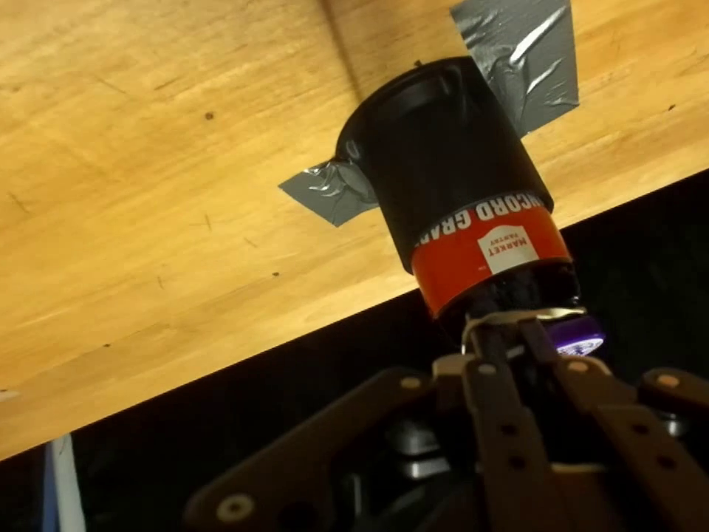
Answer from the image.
[request] How far does the black holder located at (445,148) lie from the point of view of this shot? Give it in centimetres. A rough figure will do.
[reply] 24cm
[request] I need to know which of pixel (165,277) and pixel (50,145) is farther from the camera.
[reply] Pixel (165,277)
[request] How far is pixel (566,263) from where the picture was taken? Give it in centimetres. A rough figure will do.
[reply] 23cm
[request] Say the depth of pixel (484,284). Give it in centimetres. A rough figure will do.
[reply] 22cm
[request] Depth reading at pixel (532,233)? Give it in centimetres. A rough figure will do.
[reply] 23cm
[request] How far is pixel (596,103) from where the picture was taken? Give it in centimetres. A rough figure will do.
[reply] 32cm
[request] What's the distance from my viewpoint to pixel (6,292)? Give it in centimetres. A rough figure will do.
[reply] 31cm
[request] What is the distance between pixel (596,103) and the black holder located at (445,148), measured point to point? Give it in centimetres. A rough figure will do.
[reply] 14cm
